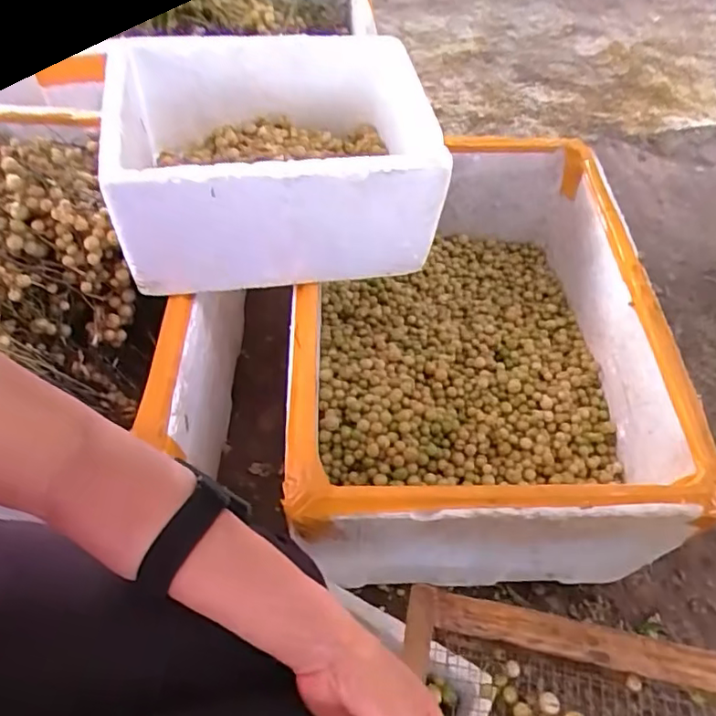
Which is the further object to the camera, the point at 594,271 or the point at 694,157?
the point at 694,157

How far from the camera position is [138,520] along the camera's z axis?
34.7 centimetres

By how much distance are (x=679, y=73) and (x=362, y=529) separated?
1469 millimetres

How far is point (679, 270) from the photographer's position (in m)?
1.093

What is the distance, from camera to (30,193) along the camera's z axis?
606 mm

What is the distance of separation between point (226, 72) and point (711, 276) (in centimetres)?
92.7

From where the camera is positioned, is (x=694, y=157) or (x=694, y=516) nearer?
(x=694, y=516)

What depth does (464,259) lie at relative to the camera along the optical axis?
0.927 meters

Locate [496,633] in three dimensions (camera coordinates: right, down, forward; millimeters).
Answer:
(112, 222, 470)

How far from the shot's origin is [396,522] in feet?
1.827

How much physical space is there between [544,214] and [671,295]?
32.8 centimetres

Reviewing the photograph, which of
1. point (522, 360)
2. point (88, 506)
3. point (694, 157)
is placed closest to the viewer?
point (88, 506)

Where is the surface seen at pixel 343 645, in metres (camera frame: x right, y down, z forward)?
(-0.008, 0.171, 0.346)

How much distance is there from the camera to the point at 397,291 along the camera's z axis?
33.52 inches

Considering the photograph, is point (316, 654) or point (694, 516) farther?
point (694, 516)

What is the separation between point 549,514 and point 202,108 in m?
0.599

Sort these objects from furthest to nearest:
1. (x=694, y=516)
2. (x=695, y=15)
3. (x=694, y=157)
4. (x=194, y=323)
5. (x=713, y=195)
(x=695, y=15)
(x=694, y=157)
(x=713, y=195)
(x=194, y=323)
(x=694, y=516)

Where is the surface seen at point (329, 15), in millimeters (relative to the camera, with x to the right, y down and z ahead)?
(-50, -598, 1021)

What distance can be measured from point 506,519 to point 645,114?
1139 mm

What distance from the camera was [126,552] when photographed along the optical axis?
0.350 metres

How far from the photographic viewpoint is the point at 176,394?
60.7 centimetres

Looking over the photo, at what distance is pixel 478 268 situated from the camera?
916 millimetres

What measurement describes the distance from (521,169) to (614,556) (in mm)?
551
